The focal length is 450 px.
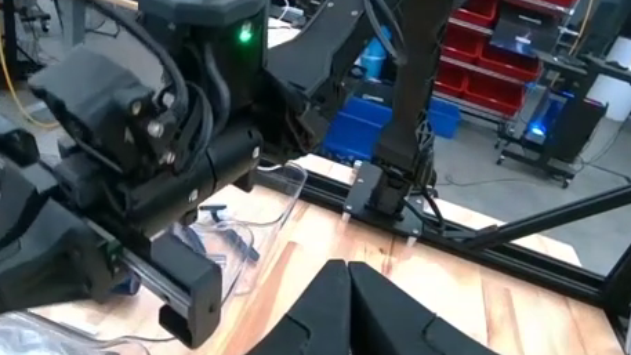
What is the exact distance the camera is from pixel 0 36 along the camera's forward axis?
2447 mm

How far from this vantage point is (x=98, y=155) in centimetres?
21.1

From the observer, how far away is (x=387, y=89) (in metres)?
3.522

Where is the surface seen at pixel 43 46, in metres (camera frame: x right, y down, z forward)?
(-1.913, -0.920, 3.146)

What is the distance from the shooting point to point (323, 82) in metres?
0.330

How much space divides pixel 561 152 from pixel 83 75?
4104mm

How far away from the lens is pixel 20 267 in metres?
0.195

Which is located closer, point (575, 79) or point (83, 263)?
point (83, 263)

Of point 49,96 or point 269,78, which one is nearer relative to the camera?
point 49,96

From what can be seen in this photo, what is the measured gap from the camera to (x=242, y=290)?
49.9 cm

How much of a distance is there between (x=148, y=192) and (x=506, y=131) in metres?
4.224

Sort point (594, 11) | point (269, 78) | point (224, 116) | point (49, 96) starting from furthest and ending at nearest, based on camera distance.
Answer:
1. point (594, 11)
2. point (269, 78)
3. point (224, 116)
4. point (49, 96)

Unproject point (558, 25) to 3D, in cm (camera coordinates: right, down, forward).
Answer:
(202.2, -125.9, 382.1)

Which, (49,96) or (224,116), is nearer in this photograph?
(49,96)

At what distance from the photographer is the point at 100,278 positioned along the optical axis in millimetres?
218

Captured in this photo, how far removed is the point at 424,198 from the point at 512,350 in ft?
0.901

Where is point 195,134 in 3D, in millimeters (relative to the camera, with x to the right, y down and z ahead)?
(-64, -22, 238)

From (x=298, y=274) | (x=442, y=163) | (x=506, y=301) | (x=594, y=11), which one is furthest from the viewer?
(x=594, y=11)

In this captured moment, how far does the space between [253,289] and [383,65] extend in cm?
351.7

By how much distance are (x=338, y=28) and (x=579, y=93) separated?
3826 millimetres

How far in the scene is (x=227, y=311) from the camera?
1.534ft

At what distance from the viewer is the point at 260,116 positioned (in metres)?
0.303

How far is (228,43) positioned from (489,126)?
15.202ft
